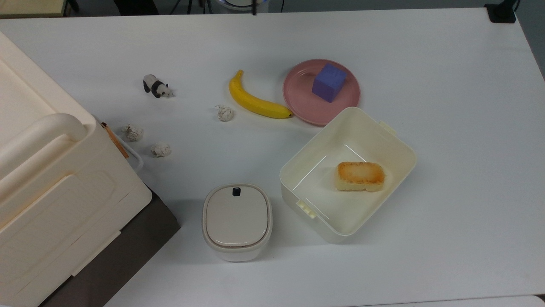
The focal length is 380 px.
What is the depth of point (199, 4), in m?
0.65
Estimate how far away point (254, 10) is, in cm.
64.4
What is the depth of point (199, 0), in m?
0.64
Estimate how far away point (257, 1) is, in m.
0.63
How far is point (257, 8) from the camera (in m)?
0.64
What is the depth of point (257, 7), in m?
0.64
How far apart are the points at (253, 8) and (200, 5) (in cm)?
9.3
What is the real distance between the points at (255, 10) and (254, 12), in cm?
0.4
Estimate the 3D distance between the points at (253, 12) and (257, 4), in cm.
1.6
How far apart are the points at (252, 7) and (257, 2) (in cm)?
1.2
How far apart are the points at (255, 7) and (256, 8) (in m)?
0.002
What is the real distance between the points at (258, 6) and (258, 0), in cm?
1.3
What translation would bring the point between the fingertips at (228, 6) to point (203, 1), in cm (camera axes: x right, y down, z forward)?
-4.2, -1.0, 0.0
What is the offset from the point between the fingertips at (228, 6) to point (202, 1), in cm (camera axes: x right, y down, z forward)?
-4.3, -0.7, -0.3
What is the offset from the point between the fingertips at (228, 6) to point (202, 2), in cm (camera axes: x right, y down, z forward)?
-4.3, -0.5, -0.6
